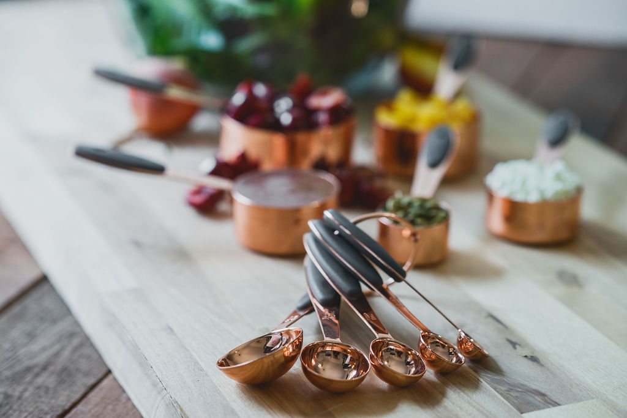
Q1. depth from camera for the smallest copper measuring spoon near (394,268)
Give it in centimeters.
A1. 55.1cm

Q2. Please identify which of the copper measuring spoon set and the copper cup filled with cherries near (288,125) is nearest the camera.
A2. The copper measuring spoon set

Q3. In this image, which is closer: the copper cup filled with yellow corn near (415,128) or pixel (510,326)?
A3. Pixel (510,326)

Q4. In this picture, how far from the camera is pixel (336,0) (centimeters)?
A4. 81.2cm

Q5. What's the range from the camera to pixel (248,246) (centimeters)?
A5. 65.0cm

Q6. Is distance camera to pixel (621,278) smaller than 140cm? Answer yes or no.
A6. Yes

